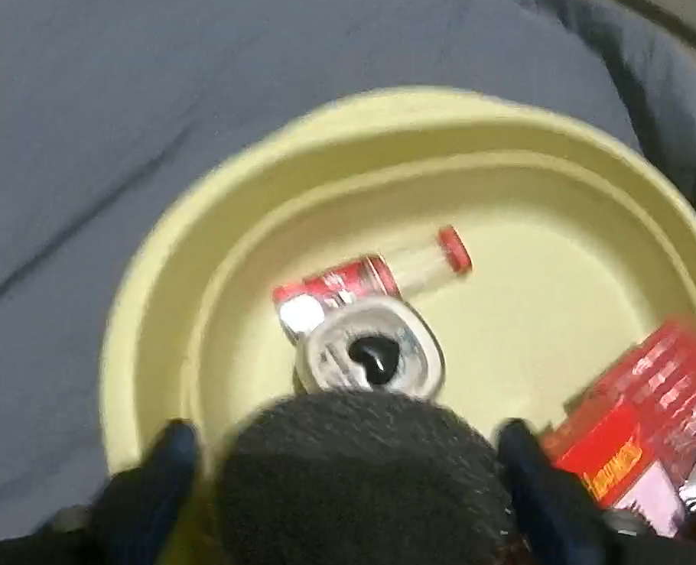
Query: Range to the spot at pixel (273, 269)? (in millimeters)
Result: 167 millimeters
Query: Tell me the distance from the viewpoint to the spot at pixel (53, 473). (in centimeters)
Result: 15.3 centimeters
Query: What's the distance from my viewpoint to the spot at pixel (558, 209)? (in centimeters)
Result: 20.0 centimeters
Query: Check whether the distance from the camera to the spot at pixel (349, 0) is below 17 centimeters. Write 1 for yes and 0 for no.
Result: 0
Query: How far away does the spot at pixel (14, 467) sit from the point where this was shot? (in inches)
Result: 6.0 inches
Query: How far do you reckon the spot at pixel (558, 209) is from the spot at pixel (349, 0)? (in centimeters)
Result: 21.1 centimeters
